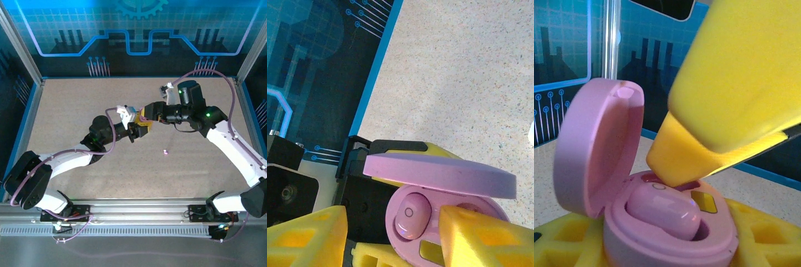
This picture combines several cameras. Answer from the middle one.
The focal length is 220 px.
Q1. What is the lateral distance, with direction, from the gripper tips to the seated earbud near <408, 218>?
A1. Right by 0.7 cm

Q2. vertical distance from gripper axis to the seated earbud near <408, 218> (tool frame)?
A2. Down by 0.5 cm

